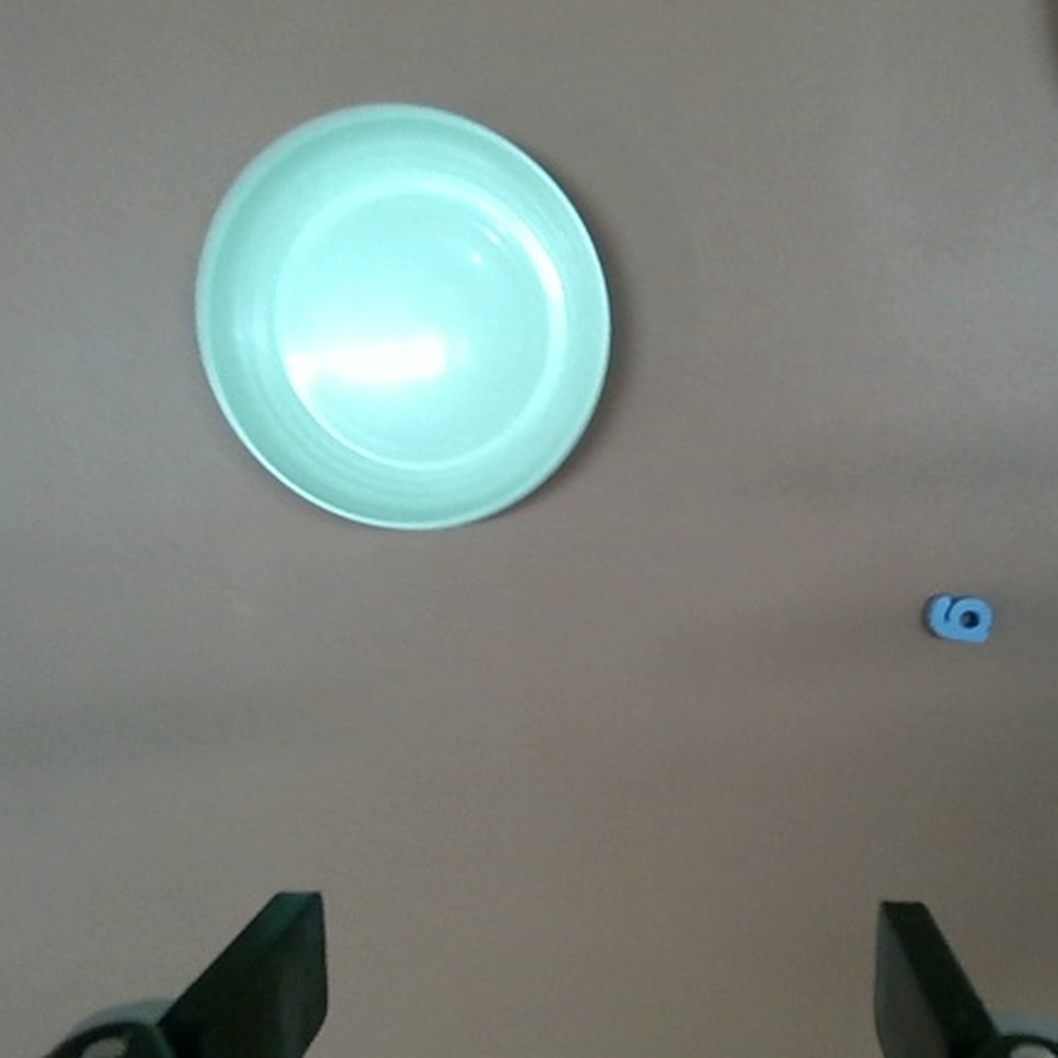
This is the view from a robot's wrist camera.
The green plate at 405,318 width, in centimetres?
roughly 20.1 centimetres
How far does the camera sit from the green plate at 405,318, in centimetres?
roughly 47.5 centimetres
